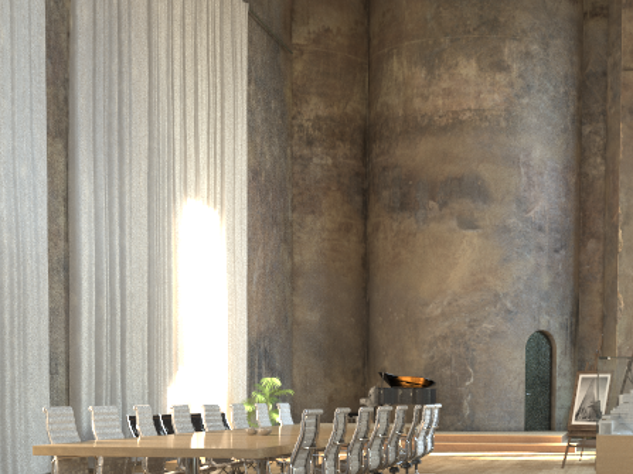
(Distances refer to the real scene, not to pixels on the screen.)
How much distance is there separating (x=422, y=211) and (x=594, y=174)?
168 inches

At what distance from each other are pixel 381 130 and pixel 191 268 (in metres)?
8.97

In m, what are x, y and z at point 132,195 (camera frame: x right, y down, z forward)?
(-2.74, -0.57, 19.44)

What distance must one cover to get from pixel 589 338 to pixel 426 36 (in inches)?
304

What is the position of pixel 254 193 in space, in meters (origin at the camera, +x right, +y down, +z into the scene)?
(-1.25, -0.85, 26.24)

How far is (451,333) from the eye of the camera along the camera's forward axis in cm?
2767

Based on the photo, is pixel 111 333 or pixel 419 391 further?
pixel 419 391

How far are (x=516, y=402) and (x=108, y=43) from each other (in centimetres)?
1285

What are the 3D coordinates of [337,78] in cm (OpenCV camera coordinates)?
(53, -356, 2994)

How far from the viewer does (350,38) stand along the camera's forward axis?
99.5 feet

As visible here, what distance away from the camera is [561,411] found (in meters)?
28.0

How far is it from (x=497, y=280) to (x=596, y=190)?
359cm

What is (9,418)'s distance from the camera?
15345 millimetres

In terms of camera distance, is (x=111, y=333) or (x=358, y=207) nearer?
(x=111, y=333)

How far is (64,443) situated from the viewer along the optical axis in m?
9.01

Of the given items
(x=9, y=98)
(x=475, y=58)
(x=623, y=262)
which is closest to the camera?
(x=9, y=98)

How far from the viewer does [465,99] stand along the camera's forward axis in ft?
92.6

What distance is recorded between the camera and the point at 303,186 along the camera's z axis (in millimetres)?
29259

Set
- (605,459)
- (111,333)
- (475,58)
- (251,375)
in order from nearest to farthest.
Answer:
(605,459)
(111,333)
(251,375)
(475,58)

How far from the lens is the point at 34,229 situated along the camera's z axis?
16.3 meters

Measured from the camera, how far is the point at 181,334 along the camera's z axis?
69.5 feet

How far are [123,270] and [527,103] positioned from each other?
12.5m

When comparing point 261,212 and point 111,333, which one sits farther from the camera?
point 261,212
